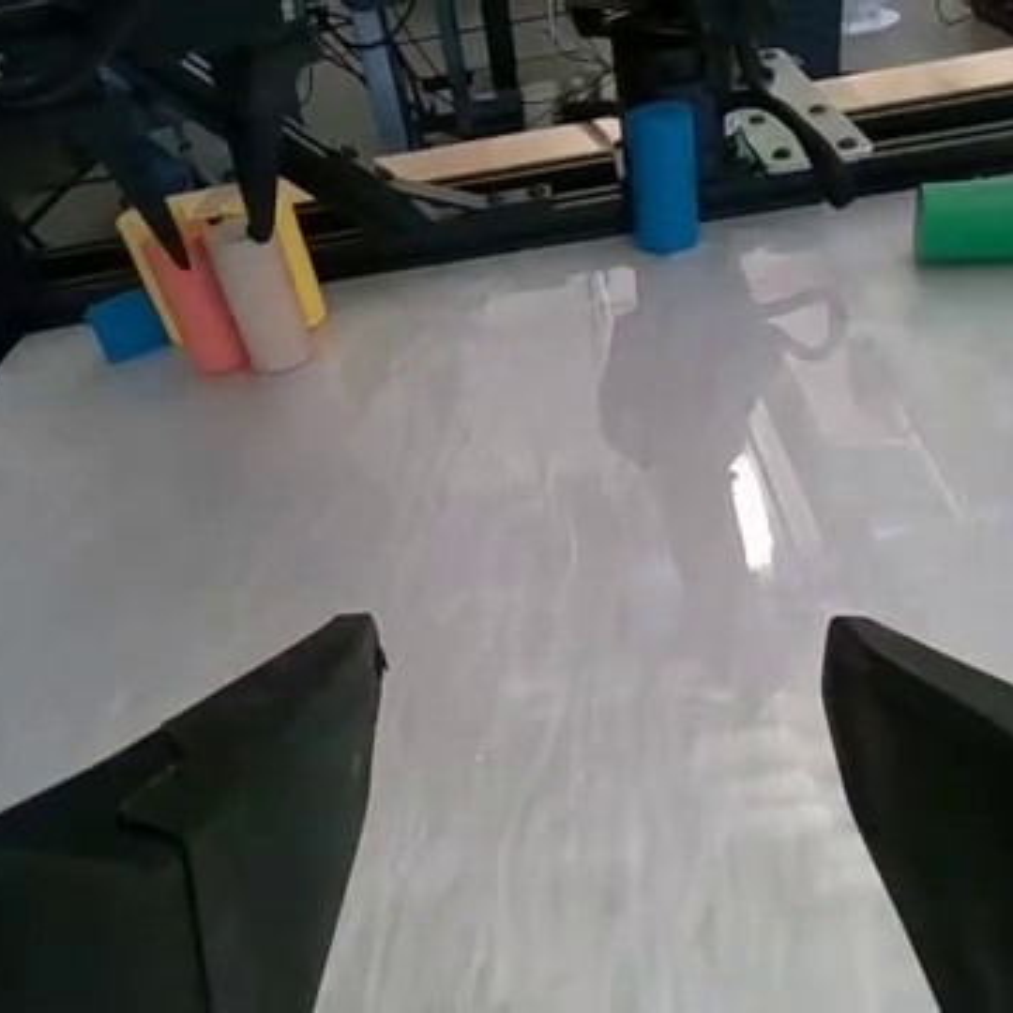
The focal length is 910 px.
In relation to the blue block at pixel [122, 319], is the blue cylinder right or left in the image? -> Right
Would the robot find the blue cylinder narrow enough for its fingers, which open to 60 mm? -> Yep
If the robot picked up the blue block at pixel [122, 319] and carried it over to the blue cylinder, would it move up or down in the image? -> Up
